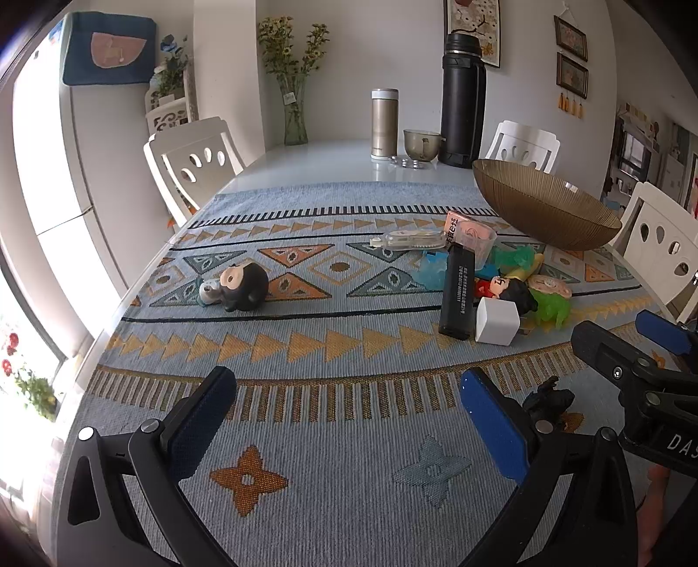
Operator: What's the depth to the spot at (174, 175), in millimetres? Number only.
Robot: 514
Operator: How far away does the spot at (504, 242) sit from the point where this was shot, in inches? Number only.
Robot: 11.7
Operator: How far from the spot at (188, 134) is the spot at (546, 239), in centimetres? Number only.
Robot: 81.5
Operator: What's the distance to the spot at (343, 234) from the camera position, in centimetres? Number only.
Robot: 30.7
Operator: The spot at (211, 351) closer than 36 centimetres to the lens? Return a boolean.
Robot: true
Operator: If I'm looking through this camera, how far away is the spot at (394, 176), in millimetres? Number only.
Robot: 496
